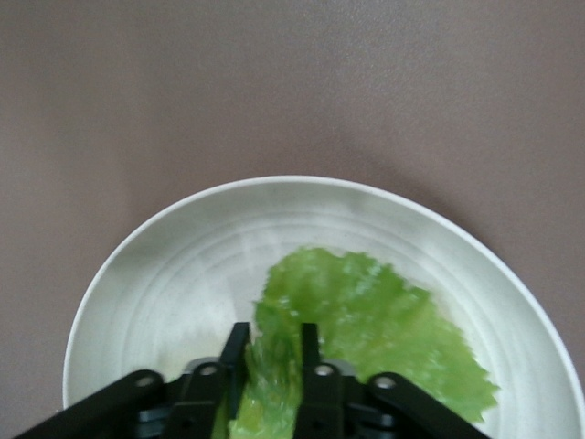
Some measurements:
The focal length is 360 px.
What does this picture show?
A black robot gripper is over a pale round plate with a green lettuce leaf on it, on a plain brownish-grey surface.
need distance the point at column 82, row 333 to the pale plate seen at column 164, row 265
5.0 cm
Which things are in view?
A plate, a lettuce leaf, a gripper and a plain surface
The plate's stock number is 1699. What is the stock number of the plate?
1699
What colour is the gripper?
Black
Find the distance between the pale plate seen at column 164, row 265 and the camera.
16.6 cm
